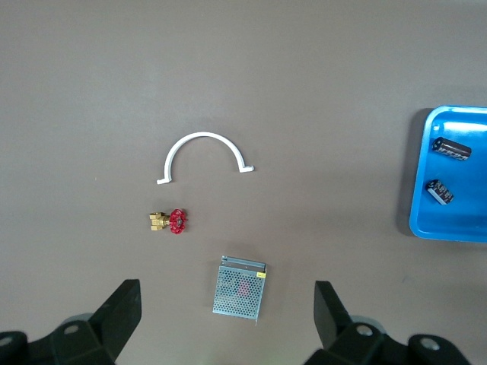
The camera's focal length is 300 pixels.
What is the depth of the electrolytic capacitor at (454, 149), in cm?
55.3
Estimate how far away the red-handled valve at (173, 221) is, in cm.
61.7
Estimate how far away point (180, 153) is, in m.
0.618
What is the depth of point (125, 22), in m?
0.581
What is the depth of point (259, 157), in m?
0.612
